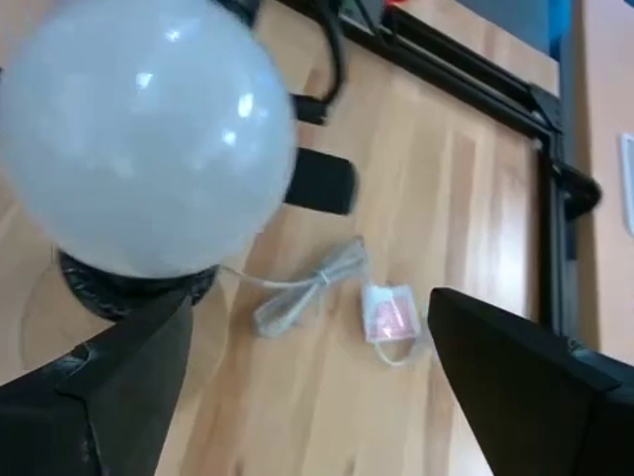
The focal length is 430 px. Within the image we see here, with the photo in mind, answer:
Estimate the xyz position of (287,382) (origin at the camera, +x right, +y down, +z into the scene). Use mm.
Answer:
(-26, 121, 361)

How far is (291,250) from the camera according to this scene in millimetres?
401

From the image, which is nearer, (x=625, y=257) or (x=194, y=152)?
(x=194, y=152)

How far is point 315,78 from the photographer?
0.485 metres

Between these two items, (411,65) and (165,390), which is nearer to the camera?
(165,390)

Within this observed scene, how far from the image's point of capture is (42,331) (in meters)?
0.296

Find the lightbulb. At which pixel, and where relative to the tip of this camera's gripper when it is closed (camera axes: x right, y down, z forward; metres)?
[143, 136], offset (-0.039, -0.039, -0.022)

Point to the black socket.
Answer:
[134,290]

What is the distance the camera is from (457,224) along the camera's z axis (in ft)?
1.647

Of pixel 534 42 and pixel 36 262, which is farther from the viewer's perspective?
pixel 534 42

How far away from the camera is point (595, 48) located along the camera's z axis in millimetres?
764

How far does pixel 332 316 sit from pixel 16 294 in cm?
25.5

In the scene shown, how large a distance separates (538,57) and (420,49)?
24.6cm

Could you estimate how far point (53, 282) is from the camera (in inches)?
12.18

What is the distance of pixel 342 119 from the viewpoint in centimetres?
48.2

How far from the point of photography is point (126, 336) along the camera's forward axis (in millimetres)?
75

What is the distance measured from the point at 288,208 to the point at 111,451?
35.8 centimetres

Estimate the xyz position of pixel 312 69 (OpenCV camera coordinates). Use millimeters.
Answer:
(-6, -191, 488)

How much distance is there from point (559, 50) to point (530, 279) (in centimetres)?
48.6
